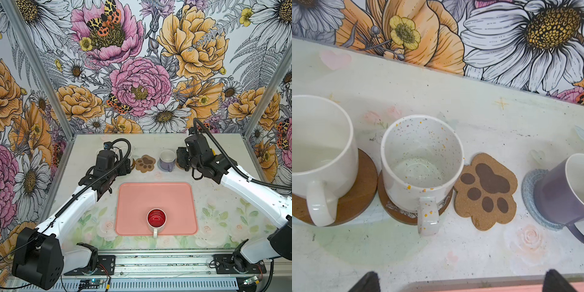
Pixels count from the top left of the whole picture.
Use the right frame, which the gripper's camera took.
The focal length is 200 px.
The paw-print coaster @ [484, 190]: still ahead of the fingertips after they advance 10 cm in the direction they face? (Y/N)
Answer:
Y
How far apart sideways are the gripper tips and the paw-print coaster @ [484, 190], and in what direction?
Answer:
3.9 cm right
